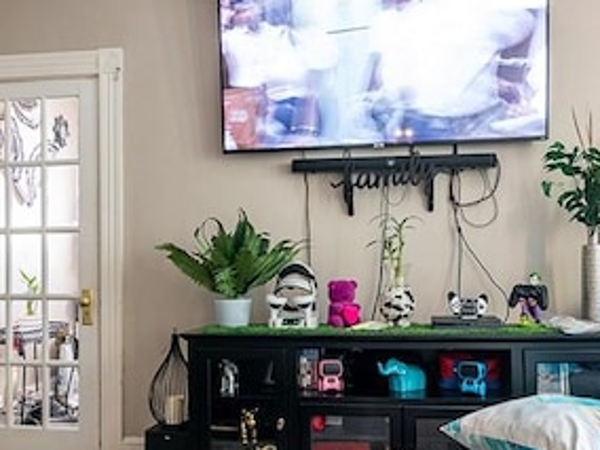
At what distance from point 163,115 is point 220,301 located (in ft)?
3.48

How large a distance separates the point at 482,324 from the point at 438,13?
141 centimetres

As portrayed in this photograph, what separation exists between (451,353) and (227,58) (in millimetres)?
1740

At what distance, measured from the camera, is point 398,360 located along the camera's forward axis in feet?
10.3

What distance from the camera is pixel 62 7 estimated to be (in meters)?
3.81

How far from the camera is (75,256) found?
147 inches

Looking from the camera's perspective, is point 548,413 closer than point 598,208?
Yes

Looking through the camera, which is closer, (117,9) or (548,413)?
(548,413)

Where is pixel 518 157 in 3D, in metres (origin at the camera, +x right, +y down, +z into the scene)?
(1.01, -0.31, 3.41)

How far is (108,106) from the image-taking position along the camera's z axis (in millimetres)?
3699

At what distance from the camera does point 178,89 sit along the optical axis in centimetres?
368

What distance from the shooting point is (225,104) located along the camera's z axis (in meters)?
3.52

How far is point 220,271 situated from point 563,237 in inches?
62.5

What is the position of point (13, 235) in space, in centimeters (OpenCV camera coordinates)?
(-154, 6, 379)

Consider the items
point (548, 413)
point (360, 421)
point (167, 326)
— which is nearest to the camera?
point (548, 413)

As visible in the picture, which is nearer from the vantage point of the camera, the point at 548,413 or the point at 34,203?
the point at 548,413

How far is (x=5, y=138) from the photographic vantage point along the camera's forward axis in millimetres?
3838

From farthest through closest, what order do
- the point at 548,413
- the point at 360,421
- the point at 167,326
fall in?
the point at 167,326 > the point at 360,421 > the point at 548,413

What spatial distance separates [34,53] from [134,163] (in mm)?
822

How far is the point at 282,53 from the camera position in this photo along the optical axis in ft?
11.3

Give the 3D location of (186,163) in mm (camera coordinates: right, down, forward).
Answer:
(-579, -307, 3649)

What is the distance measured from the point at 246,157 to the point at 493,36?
1.27m

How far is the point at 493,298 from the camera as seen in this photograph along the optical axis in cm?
340
